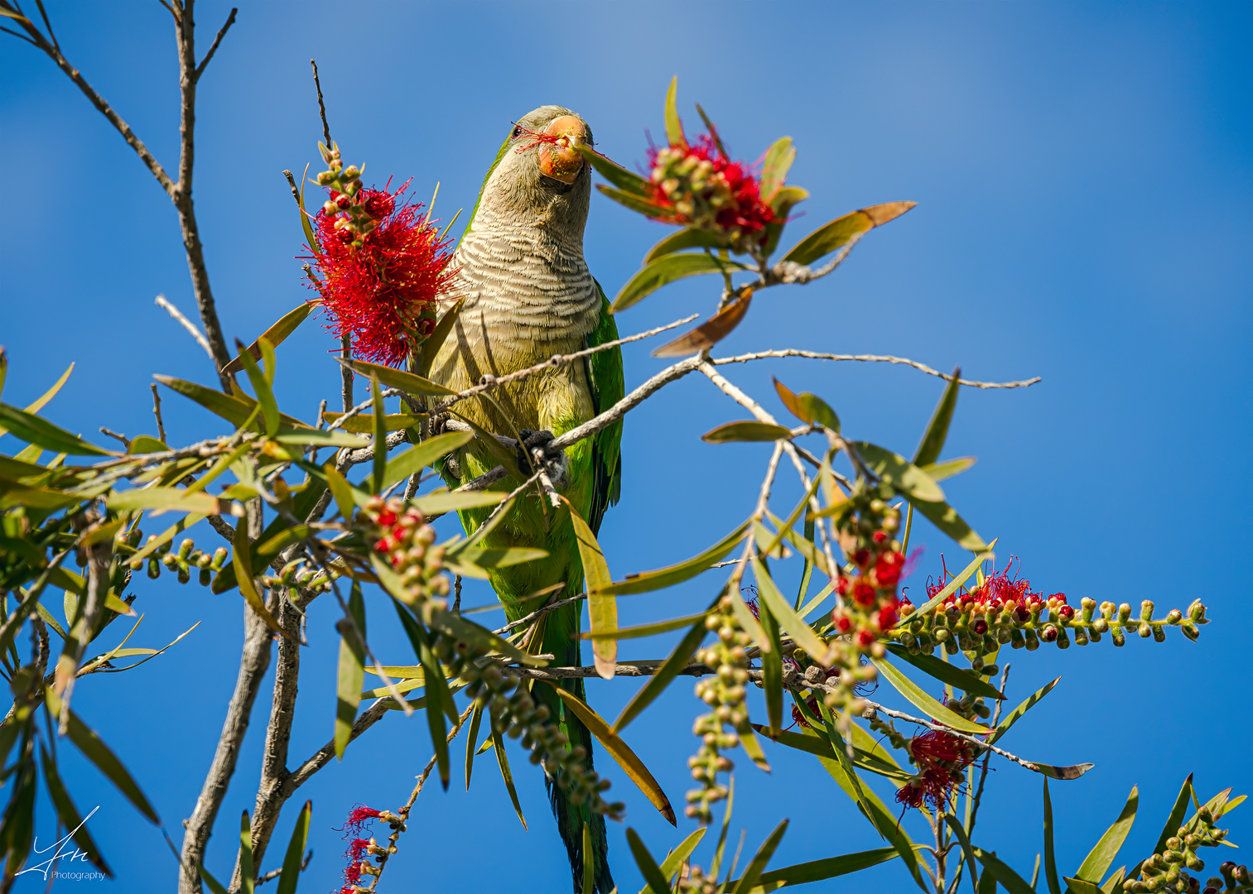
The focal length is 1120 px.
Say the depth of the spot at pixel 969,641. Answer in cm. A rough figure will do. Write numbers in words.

fifty-one centimetres

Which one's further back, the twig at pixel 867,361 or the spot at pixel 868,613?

the twig at pixel 867,361

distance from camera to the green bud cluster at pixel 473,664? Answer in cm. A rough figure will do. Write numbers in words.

thirty-eight centimetres

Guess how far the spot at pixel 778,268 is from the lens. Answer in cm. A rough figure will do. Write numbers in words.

thirty-nine centimetres

